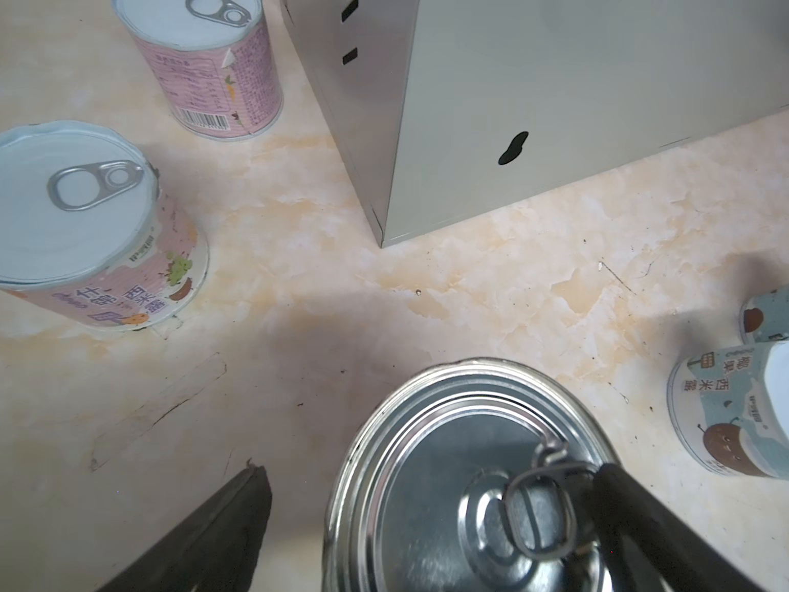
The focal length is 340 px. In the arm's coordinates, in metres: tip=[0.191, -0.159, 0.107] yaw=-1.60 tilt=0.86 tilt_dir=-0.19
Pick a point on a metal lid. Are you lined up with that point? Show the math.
Metal lid: pixel (466, 479)
Spot straight below the gripper: (424, 491)
Offset right in the picture ≈ 0.010 m
Offset up in the picture ≈ 0.002 m
Picture right, in the arm's axes = (cos(yaw), sin(yaw)) = (cos(-1.60), sin(-1.60)) = (-0.029, -1.000)
Picture up, in the arm's axes = (-sin(yaw), cos(yaw)) = (1.000, -0.029)
Move = offset right × picture right + offset up × picture up = 0.010 × (-0.029, -1.000) + 0.002 × (1.000, -0.029) = (0.002, -0.010) m
New position = tip + move = (0.191, -0.159) + (0.002, -0.010) = (0.193, -0.169) m
Length of the move = √(0.002² + (-0.010)²) = 0.010 m
Lined up (within 0.02 m)? 0.010 < 0.02, so yes
